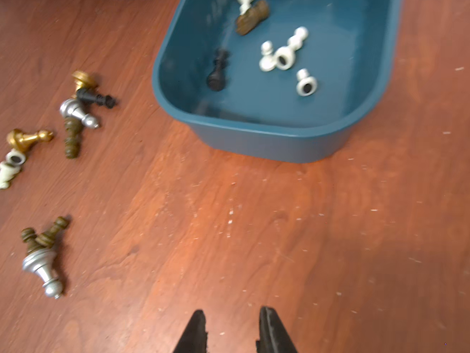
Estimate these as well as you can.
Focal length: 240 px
**Question:** How far sideways, vertically and forward or back is the gold pawn located at (x=27, y=139) from the tool tip? Use centimetres.
**Answer:** 23.9 to the left, 1.5 up and 19.9 forward

